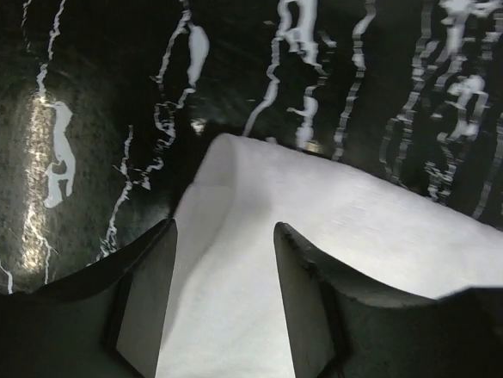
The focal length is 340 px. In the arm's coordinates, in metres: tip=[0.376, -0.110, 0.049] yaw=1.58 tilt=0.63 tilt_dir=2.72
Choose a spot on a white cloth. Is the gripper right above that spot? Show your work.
White cloth: pixel (432, 235)
Going straight down, the gripper lands at: (204, 203)
Gap right in the picture ~ 0.165 m
Gap up in the picture ~ -0.038 m
Picture right, in the arm's axes = (cos(yaw), sin(yaw)) = (cos(1.58), sin(1.58)) = (-0.009, 1.000)
Picture up, in the arm's axes = (-sin(yaw), cos(yaw)) = (-1.000, -0.009)
Move = gap right * picture right + gap up * picture up = 0.165 * (-0.009, 1.000) + (-0.038) * (-1.000, -0.009) = (0.037, 0.165) m
Goal = tip + move = (0.376, -0.110) + (0.037, 0.165) = (0.413, 0.055) m
Length of the move = sqrt(0.037**2 + 0.165**2) = 0.169 m
Lined up (within 0.02 m)? 0.169 >= 0.02, so no
